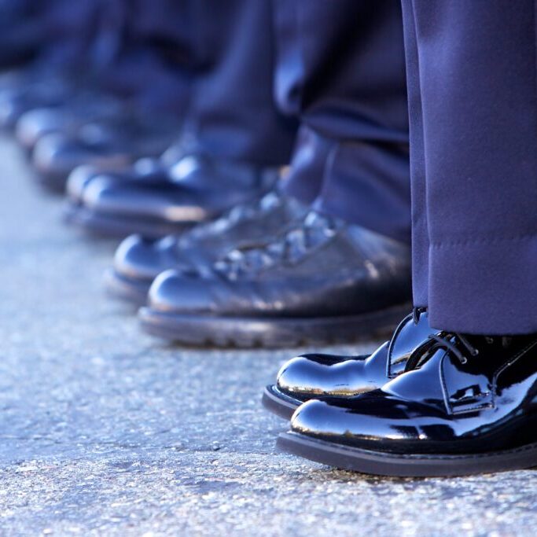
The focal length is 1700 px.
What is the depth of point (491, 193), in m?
1.253
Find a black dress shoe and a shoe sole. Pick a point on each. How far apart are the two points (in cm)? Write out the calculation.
Black dress shoe: pixel (286, 289), depth ≈ 165.8 cm
Shoe sole: pixel (268, 329), depth ≈ 165.1 cm
Difference across the image ≈ 4.3 cm
Depth difference = 165.8 - 165.1 = 0.7 cm
Distance = √(difference across the image² + depth difference²) = √(4.3² + 0.7²) = 4.4 cm
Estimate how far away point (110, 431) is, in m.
1.439
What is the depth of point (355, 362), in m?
1.365
